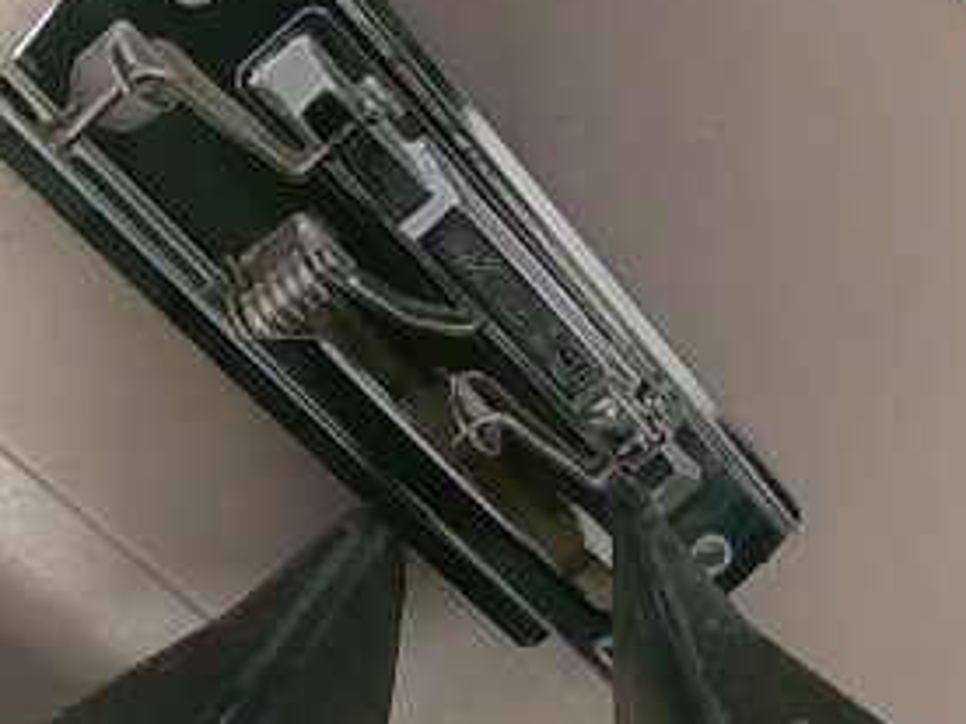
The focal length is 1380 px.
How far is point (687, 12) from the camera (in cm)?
13.7
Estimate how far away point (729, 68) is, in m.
0.14
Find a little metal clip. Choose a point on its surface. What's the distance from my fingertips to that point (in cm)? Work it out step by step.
Where the fingertips would meet: at (497, 539), depth: about 14.9 cm
Little metal clip: at (232, 120), depth: about 12.6 cm
Ahead = object depth - fingertip depth = 12.6 - 14.9 = -2.3 cm
Right of the fingertips: about -2.3 cm
Down from the fingertips: about -4.1 cm
Straight-line distance = sqrt(ahead^2 + right^2 + down^2) = sqrt((-2.3)^2 + (-2.3)^2 + (-4.1)^2) = 5.2 cm
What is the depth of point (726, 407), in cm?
15.7
